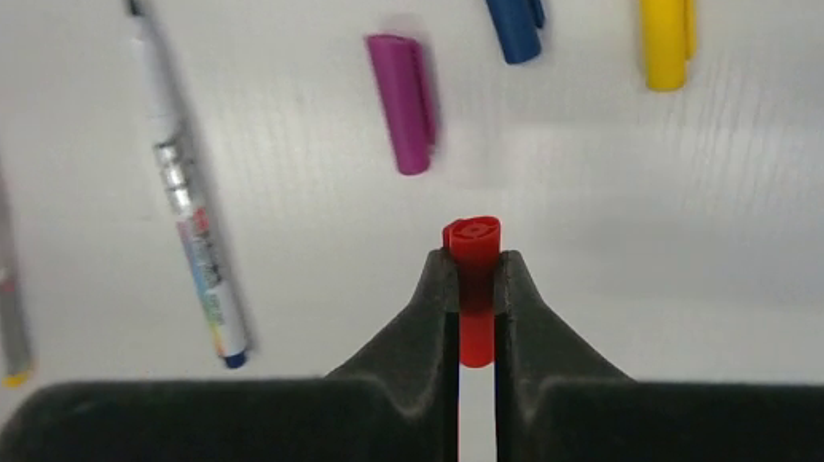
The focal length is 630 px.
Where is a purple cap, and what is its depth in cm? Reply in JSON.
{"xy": [397, 61], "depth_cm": 17.2}
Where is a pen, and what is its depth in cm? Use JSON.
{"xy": [166, 117], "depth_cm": 18.7}
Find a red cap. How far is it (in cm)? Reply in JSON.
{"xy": [470, 241], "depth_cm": 13.6}
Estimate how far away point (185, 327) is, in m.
0.23
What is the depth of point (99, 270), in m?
0.23
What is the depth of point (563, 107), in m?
0.18
